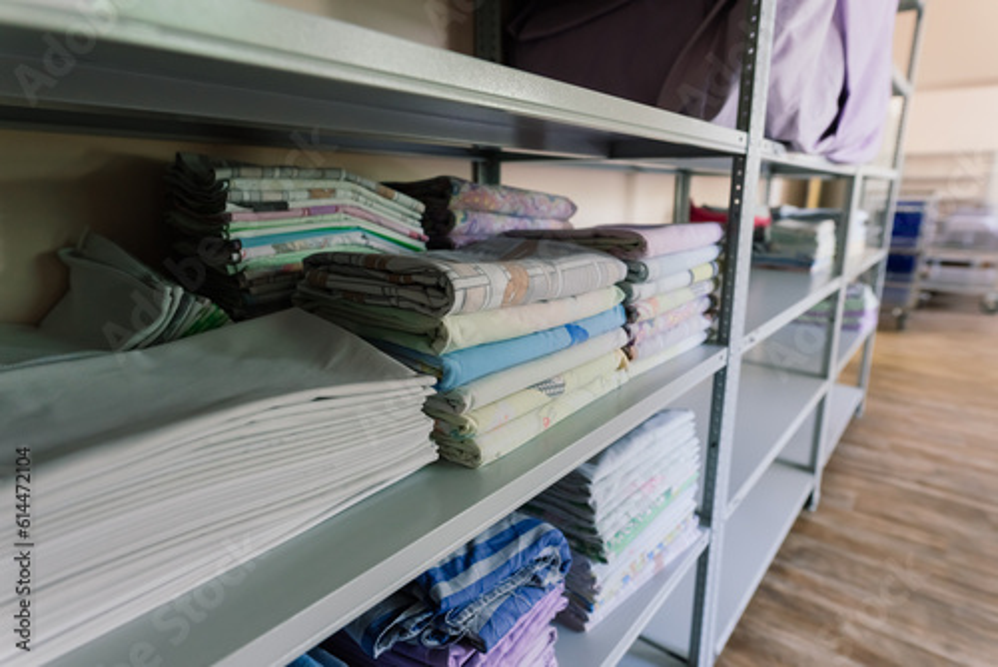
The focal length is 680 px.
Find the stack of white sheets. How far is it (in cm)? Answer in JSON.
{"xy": [625, 514], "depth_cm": 102.3}
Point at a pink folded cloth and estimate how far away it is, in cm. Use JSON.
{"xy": [633, 238], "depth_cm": 90.5}
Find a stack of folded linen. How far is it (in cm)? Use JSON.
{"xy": [484, 330], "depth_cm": 69.8}
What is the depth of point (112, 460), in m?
0.511
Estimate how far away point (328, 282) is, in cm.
74.8
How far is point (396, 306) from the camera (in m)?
0.705
